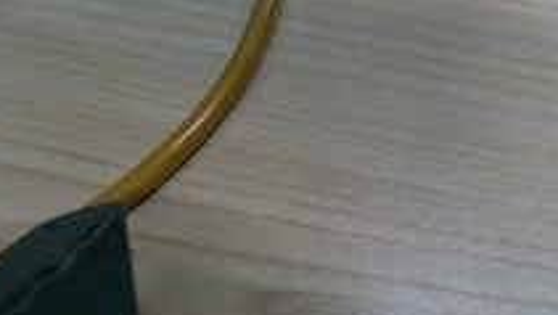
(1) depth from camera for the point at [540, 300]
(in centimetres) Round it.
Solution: 11 centimetres
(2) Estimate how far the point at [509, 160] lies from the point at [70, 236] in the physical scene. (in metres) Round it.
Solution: 0.09 metres
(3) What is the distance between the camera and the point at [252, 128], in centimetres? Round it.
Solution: 13 centimetres
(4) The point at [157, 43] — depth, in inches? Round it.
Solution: 6 inches
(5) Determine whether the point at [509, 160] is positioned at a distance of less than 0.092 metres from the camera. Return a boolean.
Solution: false
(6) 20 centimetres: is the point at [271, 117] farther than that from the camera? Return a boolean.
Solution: false
